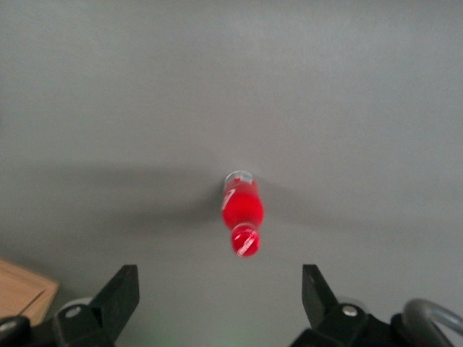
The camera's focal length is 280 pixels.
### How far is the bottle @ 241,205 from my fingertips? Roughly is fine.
15 cm, roughly.

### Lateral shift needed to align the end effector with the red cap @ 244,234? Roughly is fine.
2 cm to the right, approximately.

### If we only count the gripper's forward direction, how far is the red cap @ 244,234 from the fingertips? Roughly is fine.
I'd say 10 cm.

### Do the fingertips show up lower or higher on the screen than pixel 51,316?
In the frame, the fingertips appear higher than pixel 51,316.

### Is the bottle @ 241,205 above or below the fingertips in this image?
In the image, the bottle @ 241,205 is above the fingertips.

